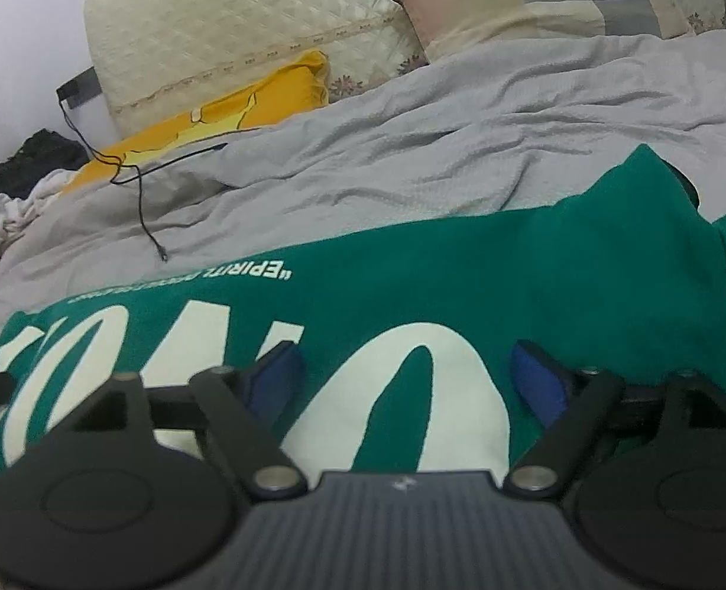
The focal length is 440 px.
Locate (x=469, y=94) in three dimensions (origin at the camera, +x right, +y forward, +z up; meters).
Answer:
(0.155, 0.588, 0.296)

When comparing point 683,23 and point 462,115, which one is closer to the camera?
point 462,115

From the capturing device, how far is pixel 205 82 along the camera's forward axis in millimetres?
985

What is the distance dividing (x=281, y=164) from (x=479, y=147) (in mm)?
282

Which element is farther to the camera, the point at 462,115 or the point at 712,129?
the point at 462,115

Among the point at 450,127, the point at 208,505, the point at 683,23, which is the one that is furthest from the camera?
the point at 683,23

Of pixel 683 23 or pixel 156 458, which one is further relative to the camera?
pixel 683 23

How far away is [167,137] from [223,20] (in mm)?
342

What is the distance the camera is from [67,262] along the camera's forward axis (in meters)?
0.59

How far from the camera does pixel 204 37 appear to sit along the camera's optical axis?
0.92 meters

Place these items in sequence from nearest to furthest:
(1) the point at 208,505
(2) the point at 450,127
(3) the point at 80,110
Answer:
1. (1) the point at 208,505
2. (2) the point at 450,127
3. (3) the point at 80,110

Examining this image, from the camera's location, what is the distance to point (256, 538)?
5.0 centimetres

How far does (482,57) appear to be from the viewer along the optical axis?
630 mm

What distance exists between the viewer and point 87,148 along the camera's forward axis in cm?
117.0

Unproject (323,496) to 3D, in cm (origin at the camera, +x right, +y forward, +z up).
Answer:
(-0.6, 5.8, -2.9)

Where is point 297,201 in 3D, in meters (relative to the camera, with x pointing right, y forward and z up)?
(-0.081, 0.518, 0.111)

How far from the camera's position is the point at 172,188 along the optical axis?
0.61 m

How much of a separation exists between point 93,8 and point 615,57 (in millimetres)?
1303

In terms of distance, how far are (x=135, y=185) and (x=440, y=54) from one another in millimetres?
627

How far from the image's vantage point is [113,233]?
1.928 feet

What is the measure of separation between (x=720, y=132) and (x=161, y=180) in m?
0.78

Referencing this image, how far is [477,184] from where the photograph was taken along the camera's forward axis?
409 millimetres

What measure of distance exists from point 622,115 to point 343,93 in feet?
2.39
